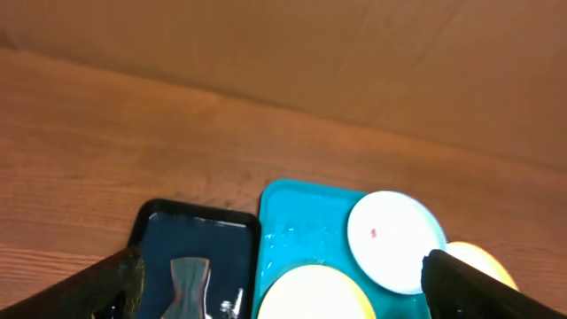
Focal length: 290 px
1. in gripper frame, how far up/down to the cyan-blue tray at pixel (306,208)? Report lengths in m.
0.244 m down
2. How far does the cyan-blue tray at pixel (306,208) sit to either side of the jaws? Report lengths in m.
0.040 m to the right
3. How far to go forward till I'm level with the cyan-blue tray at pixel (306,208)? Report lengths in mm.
~371 mm
